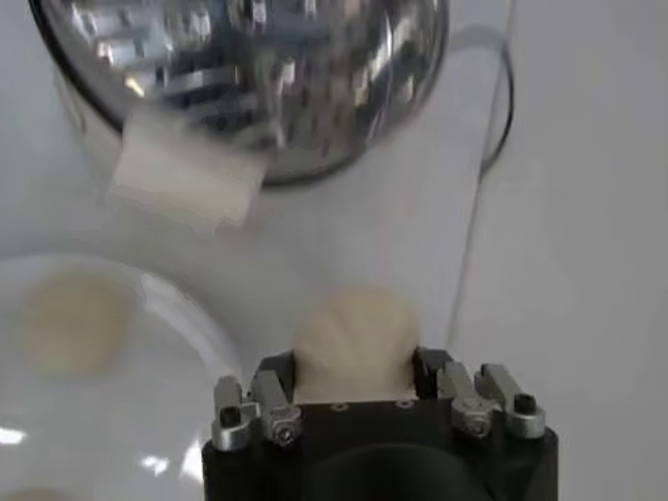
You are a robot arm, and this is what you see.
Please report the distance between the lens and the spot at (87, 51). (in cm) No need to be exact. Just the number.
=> 30
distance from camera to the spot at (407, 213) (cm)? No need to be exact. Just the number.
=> 59
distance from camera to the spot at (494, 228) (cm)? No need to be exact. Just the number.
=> 61
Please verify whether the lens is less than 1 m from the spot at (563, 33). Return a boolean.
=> True
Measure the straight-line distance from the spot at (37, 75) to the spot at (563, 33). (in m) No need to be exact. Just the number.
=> 0.74
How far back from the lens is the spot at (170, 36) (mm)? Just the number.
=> 330
